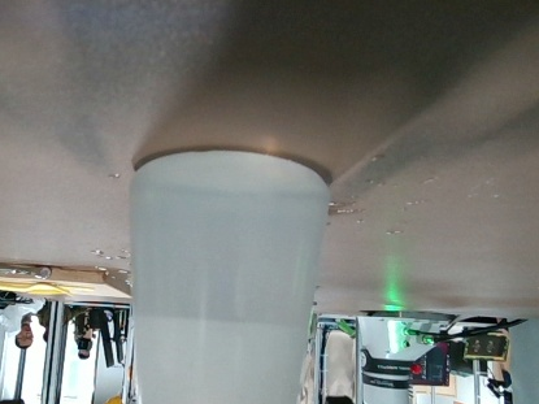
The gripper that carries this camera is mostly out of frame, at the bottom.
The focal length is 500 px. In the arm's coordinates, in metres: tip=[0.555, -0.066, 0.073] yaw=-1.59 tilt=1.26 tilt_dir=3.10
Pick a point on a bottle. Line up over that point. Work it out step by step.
Bottle: pixel (227, 337)
Going straight down, the gripper lands at: (196, 172)
Error right in the image ≈ 0.015 m
Error up in the image ≈ 0.025 m (measured in the arm's xy plane; from this camera angle, the point appears below the landing spot)
Image right, in the arm's axes = (cos(yaw), sin(yaw)) = (cos(-1.59), sin(-1.59)) = (-0.019, -1.000)
Image up, in the arm's axes = (-sin(yaw), cos(yaw)) = (1.000, -0.019)
Move = error right × image right + error up × image up = 0.015 × (-0.019, -1.000) + 0.025 × (1.000, -0.019) = (0.025, -0.015) m
New position = tip + move = (0.555, -0.066) + (0.025, -0.015) = (0.580, -0.081) m
Length of the move = √(0.025² + (-0.015)²) = 0.029 m
Lined up before the move (within 0.02 m)? 0.029 ≥ 0.02, so no
